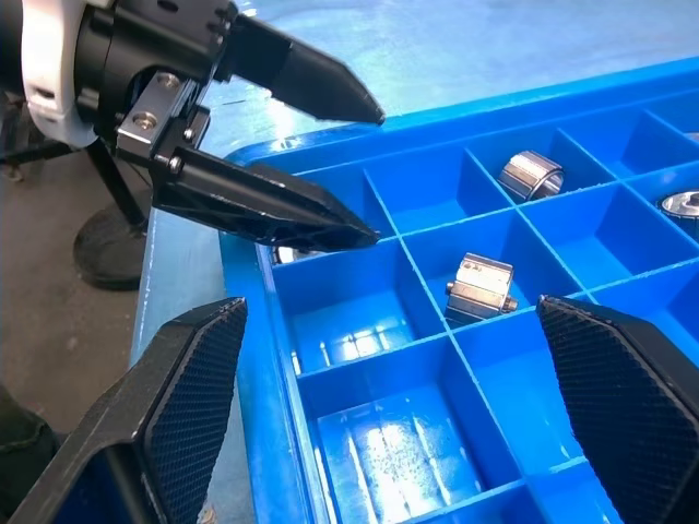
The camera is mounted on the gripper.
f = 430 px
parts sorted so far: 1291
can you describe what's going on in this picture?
a divided plastic tray sits on a table, with a few shiny metal parts in some of its compartments and others empty. a black two-fingered gripper reaches in from the upper left, and two dark textured gripper fingers show at the bottom corners.
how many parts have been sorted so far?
1291 parts
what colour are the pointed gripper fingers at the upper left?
black
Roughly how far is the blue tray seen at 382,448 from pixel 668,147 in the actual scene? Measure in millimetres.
~228 mm
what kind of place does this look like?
it looks like a workshop or lab, with a work table over a bare, dull floor.
